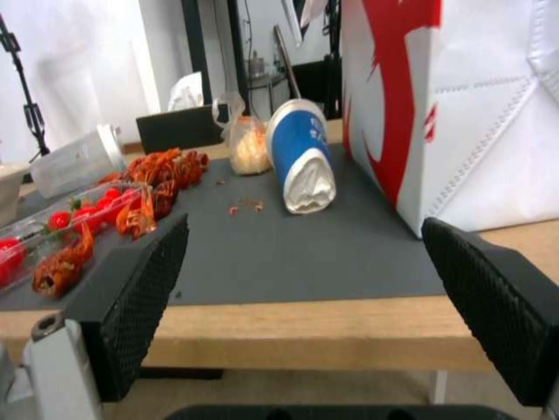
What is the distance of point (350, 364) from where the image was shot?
180 millimetres

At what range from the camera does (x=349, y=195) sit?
1.144ft

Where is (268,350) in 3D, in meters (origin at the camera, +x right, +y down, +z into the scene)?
(-0.010, 0.069, 0.189)

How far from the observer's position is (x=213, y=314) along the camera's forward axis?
0.216 meters

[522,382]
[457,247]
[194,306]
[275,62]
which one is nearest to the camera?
[522,382]

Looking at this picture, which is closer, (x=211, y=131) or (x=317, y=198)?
(x=317, y=198)

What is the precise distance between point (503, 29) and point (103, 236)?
1.448 ft

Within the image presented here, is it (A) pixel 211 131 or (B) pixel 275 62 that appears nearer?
(A) pixel 211 131

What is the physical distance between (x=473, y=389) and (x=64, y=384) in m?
1.217

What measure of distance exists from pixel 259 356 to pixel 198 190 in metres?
0.314

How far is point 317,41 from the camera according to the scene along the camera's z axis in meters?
2.661

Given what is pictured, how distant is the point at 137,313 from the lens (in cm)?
8.3

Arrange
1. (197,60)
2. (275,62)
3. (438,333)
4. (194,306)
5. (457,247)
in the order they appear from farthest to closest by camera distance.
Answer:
1. (275,62)
2. (197,60)
3. (194,306)
4. (438,333)
5. (457,247)

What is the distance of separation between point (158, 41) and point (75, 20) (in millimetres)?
229

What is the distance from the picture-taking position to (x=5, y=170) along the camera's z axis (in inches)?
17.78

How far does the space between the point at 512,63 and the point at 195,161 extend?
456 mm

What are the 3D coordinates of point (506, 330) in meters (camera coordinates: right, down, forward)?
(0.063, 0.025, 0.079)

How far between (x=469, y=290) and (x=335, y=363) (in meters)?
0.106

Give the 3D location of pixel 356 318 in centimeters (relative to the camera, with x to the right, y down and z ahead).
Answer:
(4.9, 5.3, 19.1)

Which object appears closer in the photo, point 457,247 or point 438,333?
point 457,247

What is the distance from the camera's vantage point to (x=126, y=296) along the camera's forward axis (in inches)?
3.06

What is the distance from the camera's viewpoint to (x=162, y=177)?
1.571 feet

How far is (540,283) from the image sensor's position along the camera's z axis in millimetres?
78
